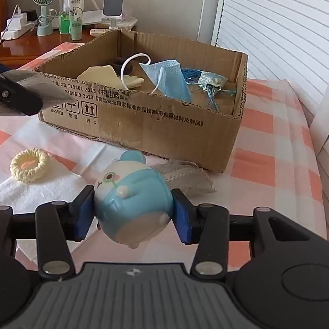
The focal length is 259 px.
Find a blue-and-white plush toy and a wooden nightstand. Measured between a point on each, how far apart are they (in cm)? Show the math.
Blue-and-white plush toy: at (133, 204), depth ≈ 11.5 cm
Wooden nightstand: at (31, 47), depth ≈ 74.0 cm
Gap in the image plane ≈ 43.9 cm
Depth gap = 74.0 − 11.5 = 62.5 cm
Total distance = √(gap in the image plane² + depth gap²) = √(43.9² + 62.5²) = 76.4 cm
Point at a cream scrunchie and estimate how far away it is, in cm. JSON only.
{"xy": [28, 165], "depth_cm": 26.4}
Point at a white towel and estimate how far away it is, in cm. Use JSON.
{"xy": [31, 193], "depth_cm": 24.1}
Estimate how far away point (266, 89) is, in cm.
45.2
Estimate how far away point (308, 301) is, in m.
0.04
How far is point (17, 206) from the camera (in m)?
0.23
